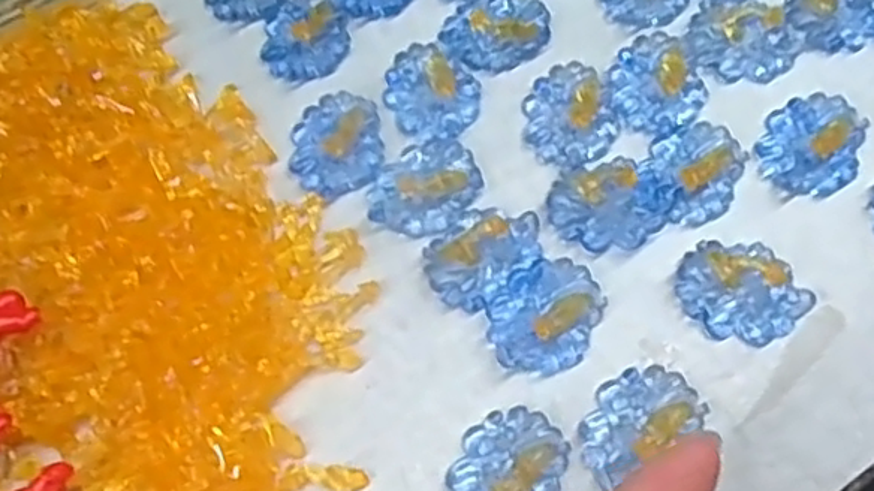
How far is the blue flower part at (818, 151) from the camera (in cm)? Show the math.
Edges: (755, 143), (862, 143)
Real size ≈ 3.4 cm
Apparent size = 862 − 755 = 107 px
Focal length ≈ 850 px
Depth = focal length × real size / apparent size = 850 × 3.4 / 107 = 27.0 cm
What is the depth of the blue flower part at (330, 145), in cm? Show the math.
Edges: (333, 93), (333, 200)
Real size ≈ 3.5 cm
Apparent size = 200 − 93 = 107 px
Depth = focal length × real size / apparent size = 850 × 3.5 / 107 = 27.8 cm
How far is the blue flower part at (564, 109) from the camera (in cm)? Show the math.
Edges: (552, 67), (591, 162)
Real size ≈ 3.3 cm
Apparent size = √((591 − 552)² + (162 − 67)²) = 103 px
Depth = focal length × real size / apparent size = 850 × 3.3 / 103 = 27.2 cm
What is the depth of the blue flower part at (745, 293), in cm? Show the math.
Edges: (676, 295), (815, 295)
Real size ≈ 4.1 cm
Apparent size = 815 − 676 = 139 px
Depth = focal length × real size / apparent size = 850 × 4.1 / 139 = 25.1 cm
